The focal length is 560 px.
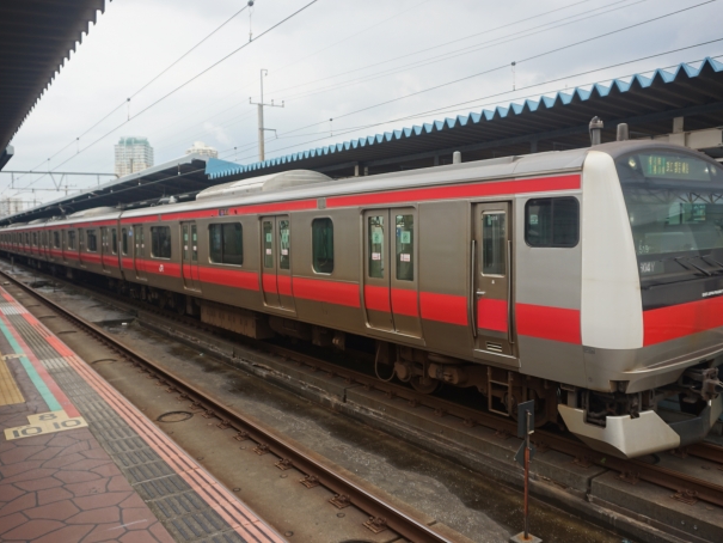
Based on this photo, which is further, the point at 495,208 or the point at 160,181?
the point at 160,181

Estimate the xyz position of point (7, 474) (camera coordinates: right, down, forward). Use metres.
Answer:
(-3.40, 1.95, 5.43)

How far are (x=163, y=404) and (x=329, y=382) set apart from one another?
2494 mm

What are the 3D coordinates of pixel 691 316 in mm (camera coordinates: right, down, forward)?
(3157, 429, 5395)

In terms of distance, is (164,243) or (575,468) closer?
(575,468)

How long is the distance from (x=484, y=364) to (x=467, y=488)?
1.29m

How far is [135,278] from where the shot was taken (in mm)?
16132

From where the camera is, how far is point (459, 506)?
17.6 ft

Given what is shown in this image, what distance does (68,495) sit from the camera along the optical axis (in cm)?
498

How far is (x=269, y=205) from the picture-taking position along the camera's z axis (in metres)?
9.63

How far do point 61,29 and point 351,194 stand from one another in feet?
14.8

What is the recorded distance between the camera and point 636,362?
4880mm

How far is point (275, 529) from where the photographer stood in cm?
479

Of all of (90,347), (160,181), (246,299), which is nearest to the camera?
(246,299)

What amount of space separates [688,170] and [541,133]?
523 centimetres

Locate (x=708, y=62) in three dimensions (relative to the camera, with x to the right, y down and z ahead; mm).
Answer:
(4261, -2564, 6929)

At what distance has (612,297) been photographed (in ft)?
15.9

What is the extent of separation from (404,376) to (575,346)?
2996 mm

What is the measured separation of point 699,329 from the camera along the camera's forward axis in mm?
5547

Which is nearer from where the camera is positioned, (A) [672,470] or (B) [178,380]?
(A) [672,470]

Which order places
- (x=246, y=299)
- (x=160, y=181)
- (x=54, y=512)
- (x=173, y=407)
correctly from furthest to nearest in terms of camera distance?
1. (x=160, y=181)
2. (x=246, y=299)
3. (x=173, y=407)
4. (x=54, y=512)

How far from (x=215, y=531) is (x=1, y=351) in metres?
8.77

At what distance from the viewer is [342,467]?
246 inches
